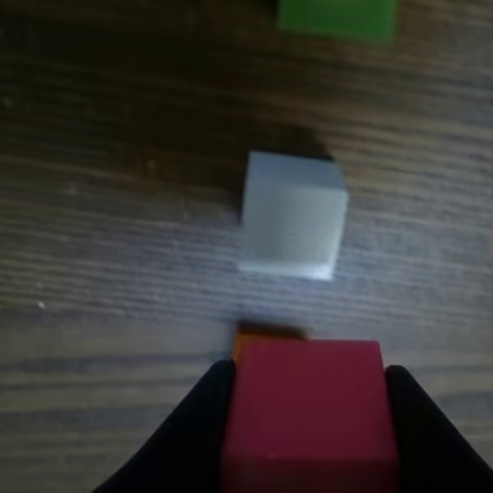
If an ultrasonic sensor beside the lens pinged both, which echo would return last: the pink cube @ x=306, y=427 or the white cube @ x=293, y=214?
the white cube
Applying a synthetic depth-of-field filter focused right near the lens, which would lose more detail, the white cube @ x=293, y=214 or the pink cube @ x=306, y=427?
the white cube
